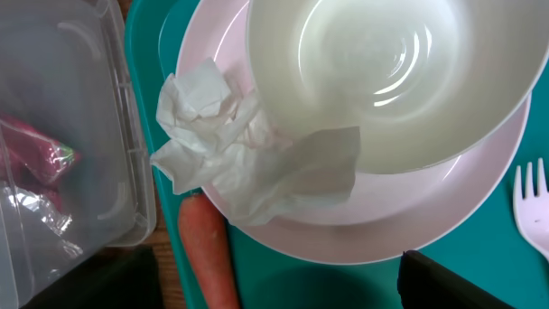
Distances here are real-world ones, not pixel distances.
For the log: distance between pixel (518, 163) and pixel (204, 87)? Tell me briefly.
6.7 inches
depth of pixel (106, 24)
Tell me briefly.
Somewhere near 8.1 inches.
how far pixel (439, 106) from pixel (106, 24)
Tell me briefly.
~8.7 inches
